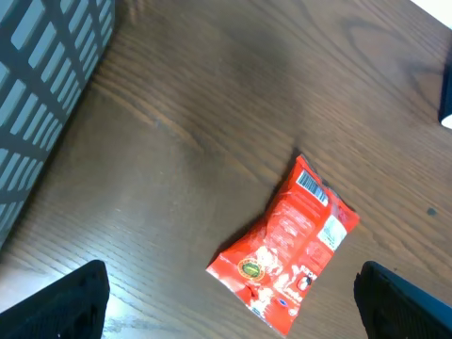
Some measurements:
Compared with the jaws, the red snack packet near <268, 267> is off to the right.
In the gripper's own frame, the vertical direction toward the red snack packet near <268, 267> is down.
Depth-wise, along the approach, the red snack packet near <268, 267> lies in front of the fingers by 18 centimeters.
